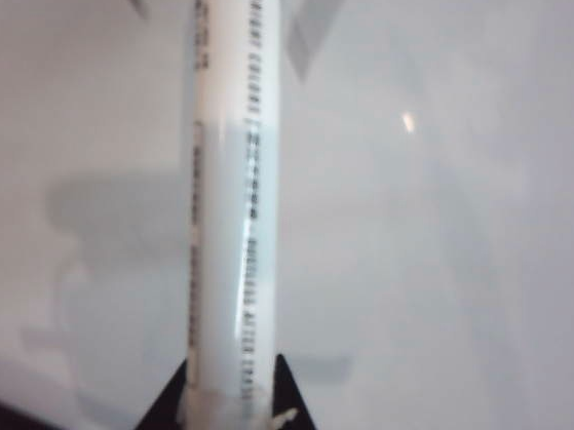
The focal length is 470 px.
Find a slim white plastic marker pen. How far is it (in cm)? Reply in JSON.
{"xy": [228, 394], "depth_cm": 7.5}
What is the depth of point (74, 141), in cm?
19.4
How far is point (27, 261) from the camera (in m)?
0.262
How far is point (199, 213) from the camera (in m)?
0.080
